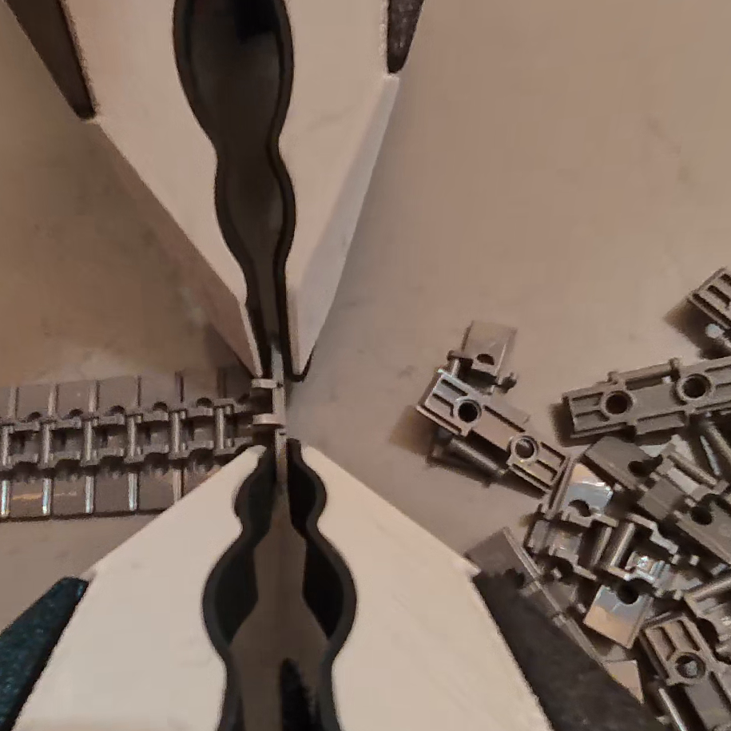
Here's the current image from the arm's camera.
pixel column 93, row 236 camera range: 197 millimeters.
the strip at column 92, row 456 depth: 164 millimeters.
pixel column 692, row 450 distance from viewpoint: 163 millimeters.
more distant: pixel column 360, row 534 or pixel column 412, row 11: Pixel column 412, row 11.
the strip at column 92, row 456 ↔ pixel column 692, row 450 distance: 150 millimeters.
range to pixel column 441, row 304: 182 millimeters.
